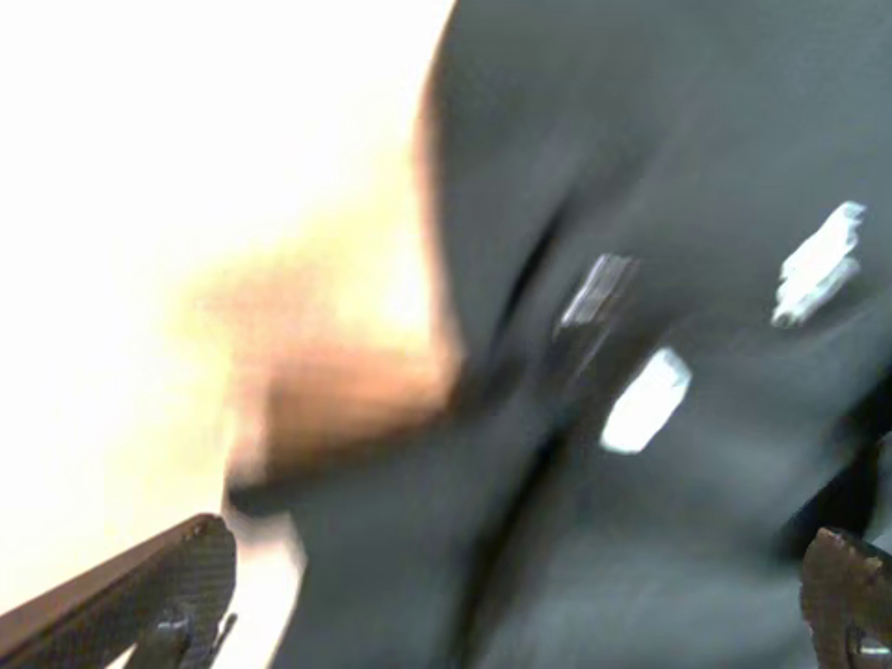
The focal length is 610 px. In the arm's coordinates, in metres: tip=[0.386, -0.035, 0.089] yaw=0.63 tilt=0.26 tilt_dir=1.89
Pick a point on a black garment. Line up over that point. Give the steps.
Black garment: pixel (666, 129)
Spot straight below the gripper: (495, 378)
Error right in the image ≈ 0.052 m
Error up in the image ≈ 0.076 m
Image right, in the arm's axes = (cos(yaw), sin(yaw)) = (cos(0.63), sin(0.63)) = (0.808, 0.589)
Image up, in the arm's axes = (-sin(yaw), cos(yaw)) = (-0.589, 0.808)
Move = error right × image right + error up × image up = 0.052 × (0.808, 0.589) + 0.076 × (-0.589, 0.808) = (-0.003, 0.092) m
Goal = tip + move = (0.386, -0.035) + (-0.003, 0.092) = (0.383, 0.057) m
Distance to move = √((-0.003)² + 0.092²) = 0.092 m
Lined up already (within 0.02 m)? 0.092 ≥ 0.02, so no
